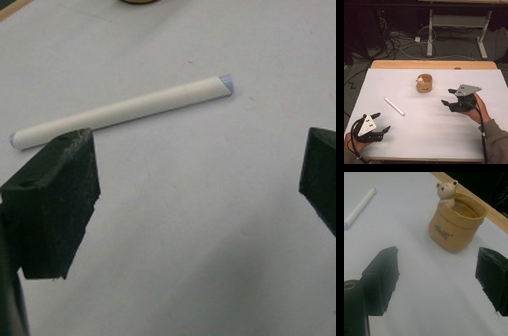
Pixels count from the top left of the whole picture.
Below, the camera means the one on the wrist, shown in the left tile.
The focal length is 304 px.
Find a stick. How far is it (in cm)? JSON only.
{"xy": [121, 114], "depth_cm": 18.7}
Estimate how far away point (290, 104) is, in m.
0.168
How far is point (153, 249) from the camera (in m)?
0.139
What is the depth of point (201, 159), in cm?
16.2
